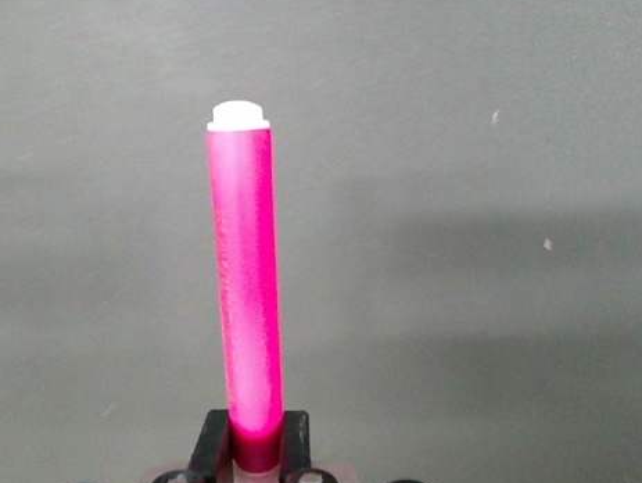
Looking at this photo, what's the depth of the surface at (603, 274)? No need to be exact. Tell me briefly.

The z-distance from the camera to the surface at (603, 274) is 0.29m.

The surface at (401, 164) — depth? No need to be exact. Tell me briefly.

The z-distance from the camera to the surface at (401, 164) is 0.29m.

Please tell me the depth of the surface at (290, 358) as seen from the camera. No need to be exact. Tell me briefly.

The z-distance from the camera to the surface at (290, 358) is 0.31m.

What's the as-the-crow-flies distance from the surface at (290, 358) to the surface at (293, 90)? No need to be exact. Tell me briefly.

A straight line from the surface at (290, 358) to the surface at (293, 90) would be 0.15m long.

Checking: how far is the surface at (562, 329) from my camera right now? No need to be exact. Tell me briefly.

The distance between the lens and the surface at (562, 329) is 0.30m.

